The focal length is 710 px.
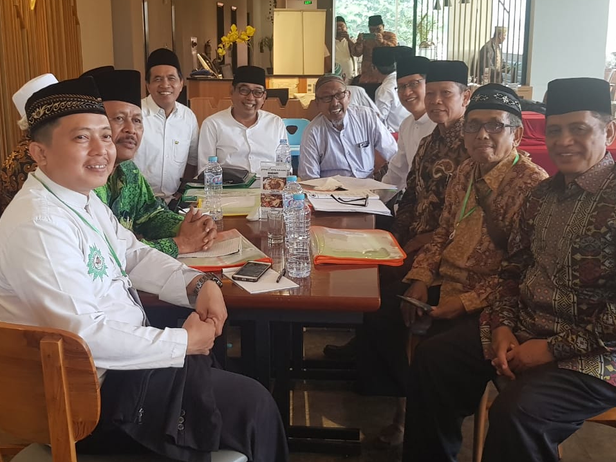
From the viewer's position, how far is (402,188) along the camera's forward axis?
3.57 metres

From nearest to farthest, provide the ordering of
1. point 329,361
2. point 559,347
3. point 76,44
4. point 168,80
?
1. point 559,347
2. point 329,361
3. point 168,80
4. point 76,44

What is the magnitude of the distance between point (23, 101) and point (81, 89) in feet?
4.48

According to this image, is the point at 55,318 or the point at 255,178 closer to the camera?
the point at 55,318

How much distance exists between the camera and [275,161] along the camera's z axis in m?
3.88

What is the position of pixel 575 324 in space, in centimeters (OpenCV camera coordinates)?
(69, 24, 183)

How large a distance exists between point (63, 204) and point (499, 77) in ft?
23.4

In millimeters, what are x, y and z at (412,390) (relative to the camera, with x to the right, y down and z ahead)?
(301, 457, 2025)

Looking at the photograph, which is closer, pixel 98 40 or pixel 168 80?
pixel 168 80

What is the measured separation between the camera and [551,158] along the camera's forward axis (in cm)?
191

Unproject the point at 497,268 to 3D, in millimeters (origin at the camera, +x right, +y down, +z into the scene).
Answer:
(595, 118, 2222)

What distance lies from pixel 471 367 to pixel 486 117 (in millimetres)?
766

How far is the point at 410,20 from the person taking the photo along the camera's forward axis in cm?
1534

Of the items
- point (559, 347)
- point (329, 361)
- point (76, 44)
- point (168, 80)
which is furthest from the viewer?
point (76, 44)

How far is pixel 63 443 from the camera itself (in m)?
1.19

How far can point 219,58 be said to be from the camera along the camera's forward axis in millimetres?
10064

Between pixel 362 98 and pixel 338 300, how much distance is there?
3099mm

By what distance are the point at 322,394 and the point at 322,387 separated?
2.6 inches

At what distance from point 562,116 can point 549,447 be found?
0.85m

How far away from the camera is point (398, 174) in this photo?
141 inches

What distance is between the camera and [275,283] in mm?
1785

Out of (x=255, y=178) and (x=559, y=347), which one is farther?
(x=255, y=178)

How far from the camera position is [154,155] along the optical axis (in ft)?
11.9
